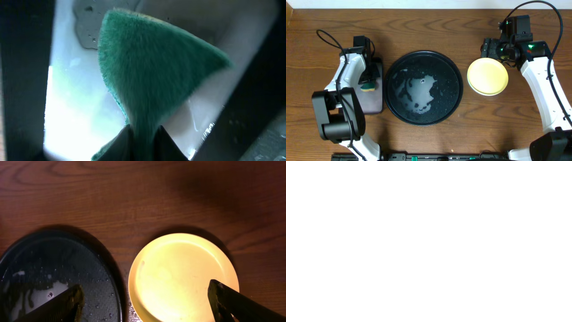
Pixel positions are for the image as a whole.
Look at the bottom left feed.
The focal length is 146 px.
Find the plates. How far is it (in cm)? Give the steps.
Location: (183, 277)
Opposite edges: (129, 277), (237, 277)
Size in the image = 237 - 129 = 108 px
Real size ≈ 19.1 cm
Depth = focal length × real size / size in the image = 146 × 19.1 / 108 = 25.8 cm
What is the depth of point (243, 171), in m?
0.268
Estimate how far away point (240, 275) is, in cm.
25.6
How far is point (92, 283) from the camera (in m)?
0.312
